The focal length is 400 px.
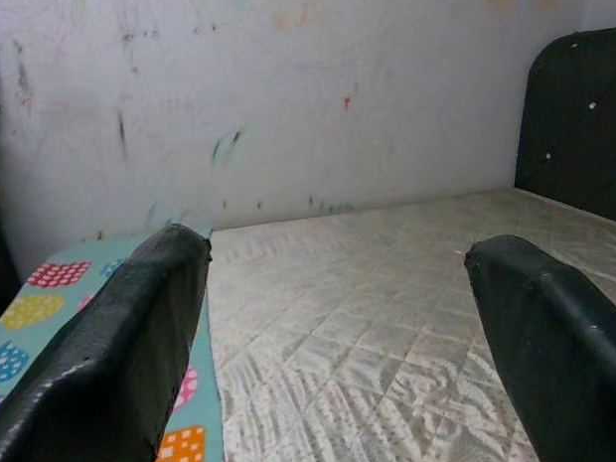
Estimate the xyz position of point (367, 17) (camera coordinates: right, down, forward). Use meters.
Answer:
(0.189, -0.682, 1.300)

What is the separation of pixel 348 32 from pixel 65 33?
0.821 metres

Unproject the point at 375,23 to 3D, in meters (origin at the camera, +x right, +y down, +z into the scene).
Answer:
(0.216, -0.669, 1.312)

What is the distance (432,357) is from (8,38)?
131.3cm

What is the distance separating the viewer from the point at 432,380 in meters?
0.688

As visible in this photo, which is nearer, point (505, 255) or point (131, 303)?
point (131, 303)

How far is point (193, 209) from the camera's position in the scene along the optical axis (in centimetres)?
136.3

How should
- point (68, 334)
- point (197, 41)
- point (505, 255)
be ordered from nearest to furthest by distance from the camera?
1. point (68, 334)
2. point (505, 255)
3. point (197, 41)

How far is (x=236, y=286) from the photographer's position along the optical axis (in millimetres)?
1016

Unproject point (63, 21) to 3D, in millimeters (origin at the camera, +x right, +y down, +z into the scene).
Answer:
(-664, -569, 1107)

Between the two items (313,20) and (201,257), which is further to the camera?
(313,20)

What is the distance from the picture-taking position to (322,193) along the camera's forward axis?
145.8cm

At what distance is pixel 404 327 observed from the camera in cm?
82.8

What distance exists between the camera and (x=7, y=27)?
108.4 centimetres

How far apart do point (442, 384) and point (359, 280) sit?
1.215 ft

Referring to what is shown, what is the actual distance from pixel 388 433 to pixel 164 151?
41.24 inches

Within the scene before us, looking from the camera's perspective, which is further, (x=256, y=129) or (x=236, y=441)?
(x=256, y=129)

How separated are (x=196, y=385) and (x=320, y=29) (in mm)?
1092

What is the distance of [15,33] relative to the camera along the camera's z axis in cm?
109.1

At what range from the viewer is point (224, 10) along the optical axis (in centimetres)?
119.4

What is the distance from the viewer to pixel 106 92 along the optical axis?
119.0 centimetres

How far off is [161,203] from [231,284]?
1.559ft

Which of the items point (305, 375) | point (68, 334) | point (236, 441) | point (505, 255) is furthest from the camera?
point (305, 375)
